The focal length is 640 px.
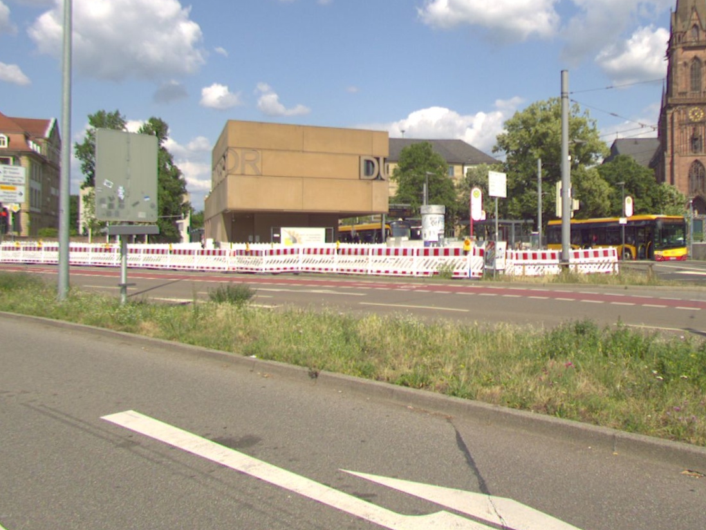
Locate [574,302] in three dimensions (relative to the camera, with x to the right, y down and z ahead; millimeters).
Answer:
(4988, 842, 14106)

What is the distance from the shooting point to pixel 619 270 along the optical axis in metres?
21.1

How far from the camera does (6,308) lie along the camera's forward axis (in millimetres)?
12680

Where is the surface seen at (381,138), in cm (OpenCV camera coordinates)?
(170, -724, 3740)

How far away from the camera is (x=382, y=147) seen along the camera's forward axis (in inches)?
1473

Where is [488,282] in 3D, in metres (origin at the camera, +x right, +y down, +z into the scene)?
(4.07, 0.52, 19.09)

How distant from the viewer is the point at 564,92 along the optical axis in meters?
21.3

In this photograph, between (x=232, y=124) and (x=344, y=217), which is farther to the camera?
(x=344, y=217)

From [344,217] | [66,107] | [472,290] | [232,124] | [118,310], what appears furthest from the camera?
[344,217]

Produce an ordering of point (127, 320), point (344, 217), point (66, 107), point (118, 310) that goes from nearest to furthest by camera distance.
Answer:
1. point (127, 320)
2. point (118, 310)
3. point (66, 107)
4. point (344, 217)

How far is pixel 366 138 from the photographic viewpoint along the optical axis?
37.1 meters

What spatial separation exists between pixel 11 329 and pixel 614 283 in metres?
15.3

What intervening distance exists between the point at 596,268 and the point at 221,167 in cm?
2350

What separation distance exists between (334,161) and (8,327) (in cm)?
2680

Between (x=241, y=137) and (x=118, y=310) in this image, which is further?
(x=241, y=137)

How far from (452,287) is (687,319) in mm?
8284

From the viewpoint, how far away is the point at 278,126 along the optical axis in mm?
35705

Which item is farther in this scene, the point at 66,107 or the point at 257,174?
the point at 257,174

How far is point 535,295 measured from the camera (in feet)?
52.4

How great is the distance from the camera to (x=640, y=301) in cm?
1408

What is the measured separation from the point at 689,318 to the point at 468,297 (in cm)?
558

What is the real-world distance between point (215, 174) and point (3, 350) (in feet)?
123

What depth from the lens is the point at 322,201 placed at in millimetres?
36558
